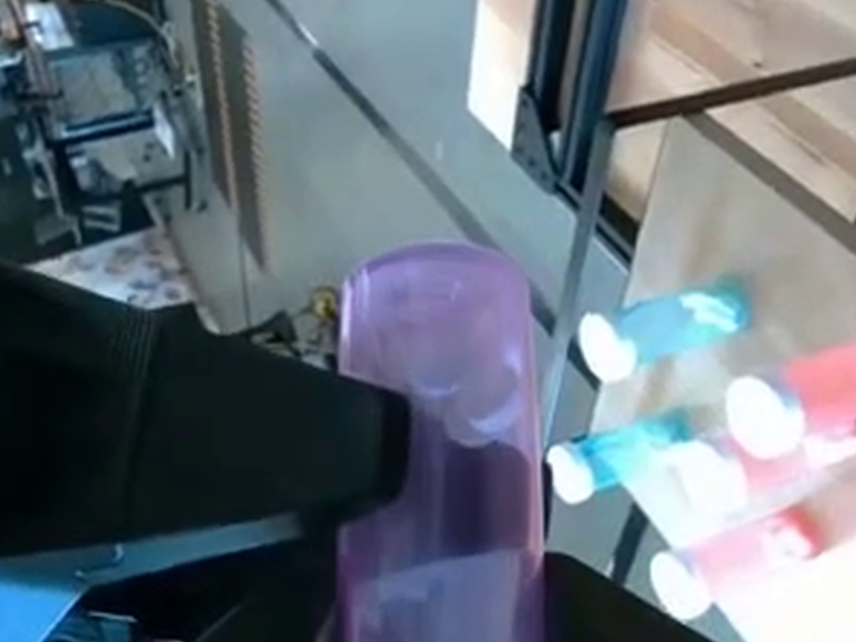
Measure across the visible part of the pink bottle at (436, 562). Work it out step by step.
Physical span ≈ 2.2 cm
Opposite edges: (339, 562), (542, 562)
Apparent span = 542 - 339 = 203 px
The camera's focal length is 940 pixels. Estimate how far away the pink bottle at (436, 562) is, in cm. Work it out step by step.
Distance from the camera = focal length * physical span / apparent span = 940 * 2.2 / 203 = 10.2 cm
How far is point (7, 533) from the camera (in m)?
0.121
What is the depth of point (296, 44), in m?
3.754
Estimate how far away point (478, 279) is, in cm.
11.3
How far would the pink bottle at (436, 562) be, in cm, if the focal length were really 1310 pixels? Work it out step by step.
Distance from the camera = focal length * physical span / apparent span = 1310 * 2.2 / 203 = 14.2 cm
